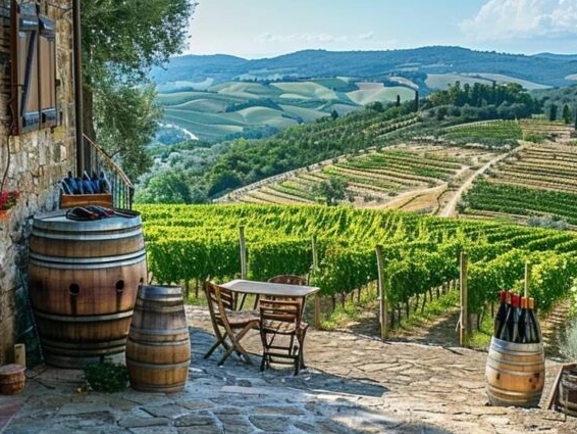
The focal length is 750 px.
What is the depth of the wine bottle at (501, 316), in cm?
557.0
